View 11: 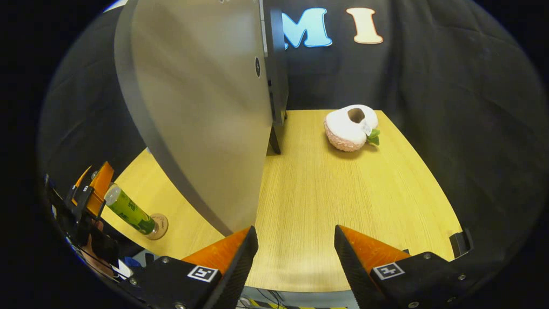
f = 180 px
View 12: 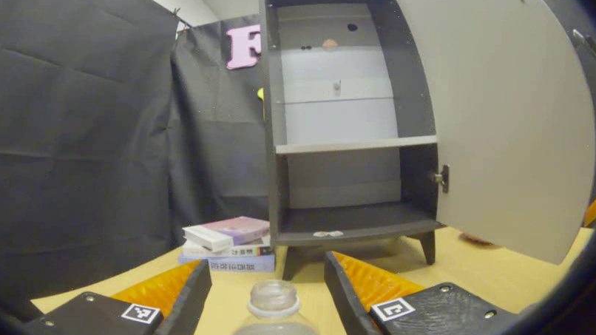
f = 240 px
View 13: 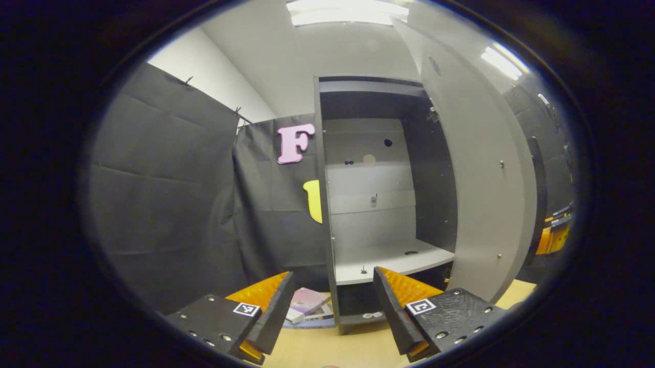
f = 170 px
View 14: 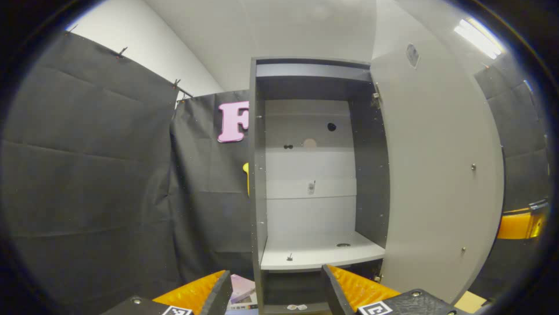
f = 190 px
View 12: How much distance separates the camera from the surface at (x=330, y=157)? 0.751 m
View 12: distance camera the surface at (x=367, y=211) 0.669 m
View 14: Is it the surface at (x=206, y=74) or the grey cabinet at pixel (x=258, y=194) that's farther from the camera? The surface at (x=206, y=74)
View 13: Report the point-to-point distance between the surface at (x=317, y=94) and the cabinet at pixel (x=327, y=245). 0.454 m
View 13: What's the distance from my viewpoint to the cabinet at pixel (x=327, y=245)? 0.345 m
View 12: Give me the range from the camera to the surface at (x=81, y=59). 0.557 m
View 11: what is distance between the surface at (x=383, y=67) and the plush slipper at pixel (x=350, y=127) 0.604 m
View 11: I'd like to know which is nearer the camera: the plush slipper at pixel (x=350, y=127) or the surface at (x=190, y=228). The surface at (x=190, y=228)
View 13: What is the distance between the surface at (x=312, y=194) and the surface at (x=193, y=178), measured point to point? 0.754 m
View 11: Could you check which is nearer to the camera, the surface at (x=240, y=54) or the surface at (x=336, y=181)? The surface at (x=240, y=54)
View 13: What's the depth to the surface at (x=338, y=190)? 0.650 m
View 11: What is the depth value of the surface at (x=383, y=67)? 0.650 m
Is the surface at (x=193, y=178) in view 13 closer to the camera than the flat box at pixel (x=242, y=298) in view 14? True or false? False
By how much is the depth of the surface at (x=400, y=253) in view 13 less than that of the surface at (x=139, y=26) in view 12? 0.353 m
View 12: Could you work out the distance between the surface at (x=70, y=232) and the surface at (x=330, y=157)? 0.994 m
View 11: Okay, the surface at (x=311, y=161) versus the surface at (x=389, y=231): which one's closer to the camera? The surface at (x=389, y=231)
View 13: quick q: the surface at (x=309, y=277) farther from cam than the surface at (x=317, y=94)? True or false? True
